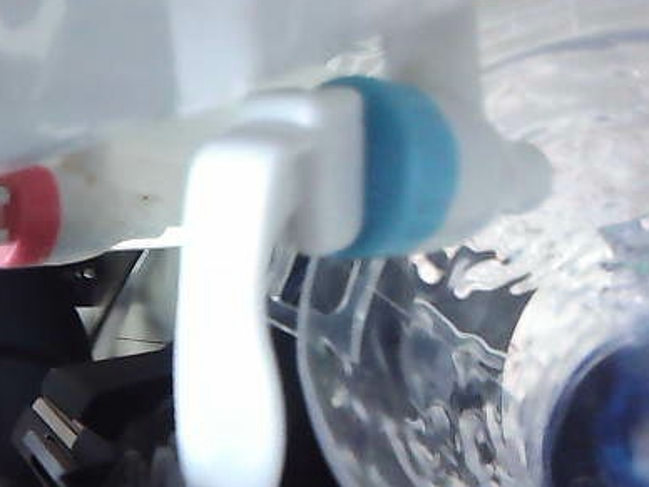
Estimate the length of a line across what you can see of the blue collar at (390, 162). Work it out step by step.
Physical size ≈ 2.3 cm
Edges: (390, 80), (392, 254)
Size in the image = √((392 − 390)² + (254 − 80)²) = 174 px
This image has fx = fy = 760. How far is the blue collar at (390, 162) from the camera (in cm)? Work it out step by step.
Depth = focal length × physical size ÷ size in the image = 760 × 2.3 ÷ 174 = 10.0 cm
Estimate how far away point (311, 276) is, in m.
0.14
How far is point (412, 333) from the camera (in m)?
0.15
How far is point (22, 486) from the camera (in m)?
0.17
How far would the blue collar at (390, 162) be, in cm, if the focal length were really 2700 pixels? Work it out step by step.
Depth = focal length × physical size ÷ size in the image = 2700 × 2.3 ÷ 174 = 35.7 cm
